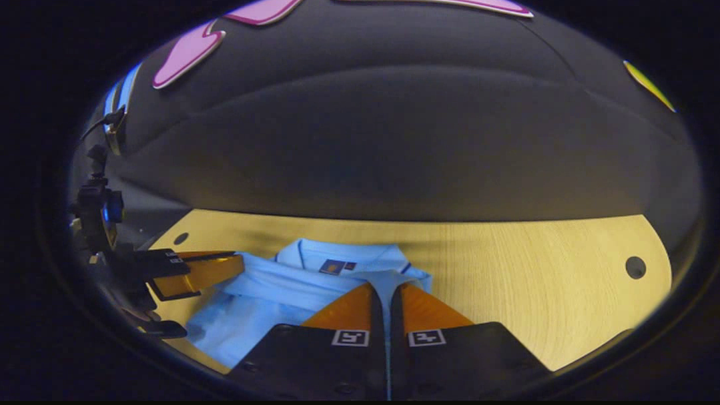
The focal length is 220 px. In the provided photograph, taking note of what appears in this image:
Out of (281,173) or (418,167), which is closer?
(418,167)

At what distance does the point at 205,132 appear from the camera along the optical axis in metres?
0.253

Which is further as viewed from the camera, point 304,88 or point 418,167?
point 418,167

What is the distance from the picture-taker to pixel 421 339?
0.213 feet

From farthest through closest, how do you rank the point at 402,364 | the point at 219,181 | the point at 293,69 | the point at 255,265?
the point at 219,181 > the point at 255,265 > the point at 293,69 > the point at 402,364

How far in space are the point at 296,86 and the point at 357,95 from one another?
0.204ft

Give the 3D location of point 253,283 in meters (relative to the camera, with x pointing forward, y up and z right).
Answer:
(0.210, -0.101, -0.121)

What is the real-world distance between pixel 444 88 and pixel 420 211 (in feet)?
0.636

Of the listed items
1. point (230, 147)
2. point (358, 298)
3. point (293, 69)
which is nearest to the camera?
point (358, 298)

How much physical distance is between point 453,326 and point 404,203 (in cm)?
23.1

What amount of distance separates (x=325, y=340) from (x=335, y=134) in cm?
21.7

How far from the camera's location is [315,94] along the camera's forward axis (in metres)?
0.189

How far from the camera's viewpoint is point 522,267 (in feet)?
0.627

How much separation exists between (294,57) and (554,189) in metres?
0.342

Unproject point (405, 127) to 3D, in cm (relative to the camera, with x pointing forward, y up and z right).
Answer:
(20.4, 8.5, 4.4)

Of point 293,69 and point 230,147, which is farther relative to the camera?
point 230,147

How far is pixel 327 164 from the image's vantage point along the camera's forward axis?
27.2 cm

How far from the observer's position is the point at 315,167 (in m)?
0.280

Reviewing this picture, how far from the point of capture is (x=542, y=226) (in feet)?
0.762

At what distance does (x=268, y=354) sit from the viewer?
2.14 inches

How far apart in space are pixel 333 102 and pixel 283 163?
0.130m

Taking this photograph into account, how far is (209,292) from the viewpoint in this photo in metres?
0.230

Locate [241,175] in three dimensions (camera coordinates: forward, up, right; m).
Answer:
(0.333, 0.054, -0.201)
